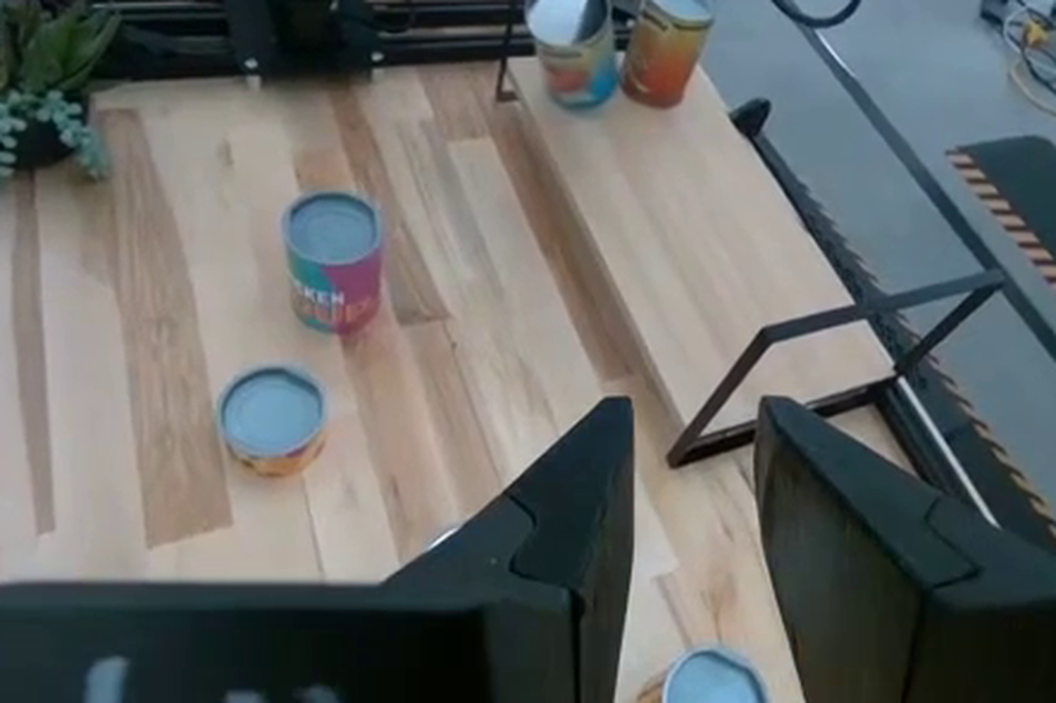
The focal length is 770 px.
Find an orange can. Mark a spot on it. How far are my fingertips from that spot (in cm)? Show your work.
Where the fingertips would meet: at (705, 427), depth ≈ 10.9 cm
Orange can: at (675, 20), depth ≈ 66.5 cm
Forward = object depth − fingertip depth = 66.5 − 10.9 = 55.6 cm
Right of the fingertips ≈ 2.9 cm
Down from the fingertips ≈ -25.7 cm
Distance = √(forward² + right² + down²) = √(55.6² + 2.9² + (-25.7)²) = 61.3 cm
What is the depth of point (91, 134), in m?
0.56
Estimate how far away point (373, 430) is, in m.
0.53
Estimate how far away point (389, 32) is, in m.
0.76
